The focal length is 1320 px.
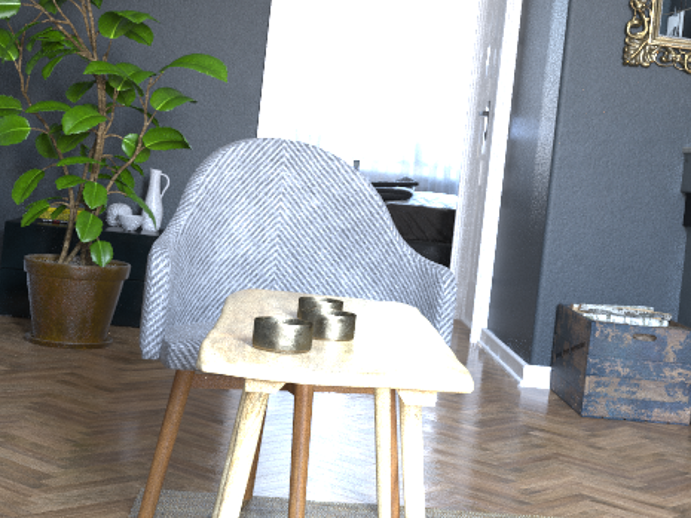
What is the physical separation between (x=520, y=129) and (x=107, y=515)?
3.34m

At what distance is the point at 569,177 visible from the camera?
4957mm

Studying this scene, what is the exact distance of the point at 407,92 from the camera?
34.7ft

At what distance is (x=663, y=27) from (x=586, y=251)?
0.91 m

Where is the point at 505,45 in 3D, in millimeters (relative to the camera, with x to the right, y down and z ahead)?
(741, -990, 6019)

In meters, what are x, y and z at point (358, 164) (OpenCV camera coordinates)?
(0.11, -0.78, 10.82)

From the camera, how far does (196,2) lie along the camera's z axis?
19.6ft

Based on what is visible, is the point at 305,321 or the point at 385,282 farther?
the point at 385,282

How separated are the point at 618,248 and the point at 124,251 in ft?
6.61

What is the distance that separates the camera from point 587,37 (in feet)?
16.1

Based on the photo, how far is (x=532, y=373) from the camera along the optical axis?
16.4 ft

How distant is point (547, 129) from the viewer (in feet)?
16.7

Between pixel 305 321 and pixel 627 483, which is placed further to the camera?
pixel 627 483

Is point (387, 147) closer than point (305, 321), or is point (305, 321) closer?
point (305, 321)

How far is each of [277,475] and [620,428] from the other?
58.6 inches

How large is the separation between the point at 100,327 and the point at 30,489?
200 centimetres

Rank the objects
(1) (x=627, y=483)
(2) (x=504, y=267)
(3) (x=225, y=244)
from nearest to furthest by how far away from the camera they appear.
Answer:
(3) (x=225, y=244) < (1) (x=627, y=483) < (2) (x=504, y=267)

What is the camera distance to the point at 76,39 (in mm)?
5015

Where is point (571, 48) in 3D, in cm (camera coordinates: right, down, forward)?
(86, -80, 492)

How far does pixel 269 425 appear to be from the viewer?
385 centimetres

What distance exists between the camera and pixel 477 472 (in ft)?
11.4

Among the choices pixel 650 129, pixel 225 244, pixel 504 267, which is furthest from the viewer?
pixel 504 267

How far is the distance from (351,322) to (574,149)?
134 inches
